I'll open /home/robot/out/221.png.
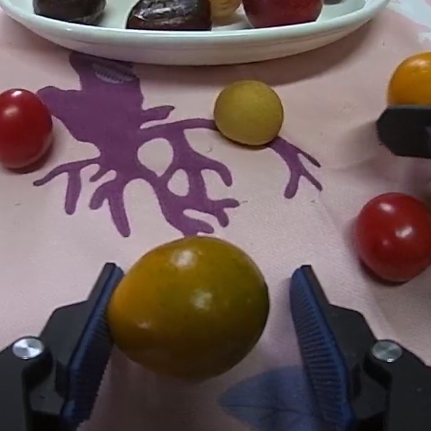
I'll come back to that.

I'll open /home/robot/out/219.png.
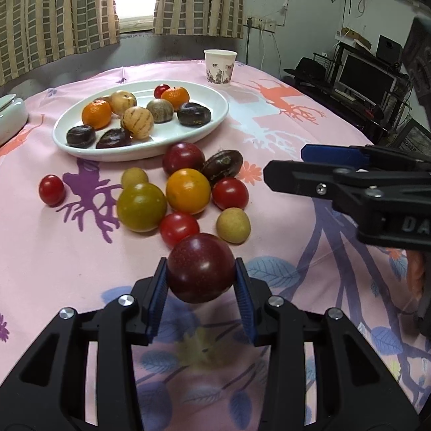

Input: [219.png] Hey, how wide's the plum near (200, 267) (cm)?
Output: 3.5cm
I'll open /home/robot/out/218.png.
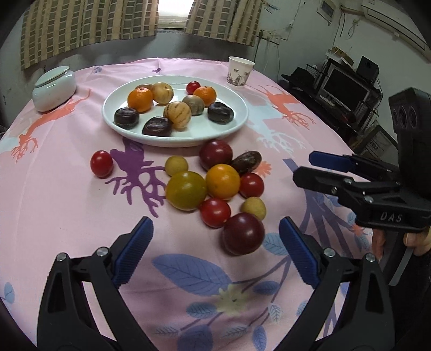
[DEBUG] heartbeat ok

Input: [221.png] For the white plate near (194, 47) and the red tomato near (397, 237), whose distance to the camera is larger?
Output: The white plate
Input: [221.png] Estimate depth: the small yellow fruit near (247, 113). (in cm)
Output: 14.8cm
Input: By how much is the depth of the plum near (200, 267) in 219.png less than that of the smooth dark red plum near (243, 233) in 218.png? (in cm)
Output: 3.1cm
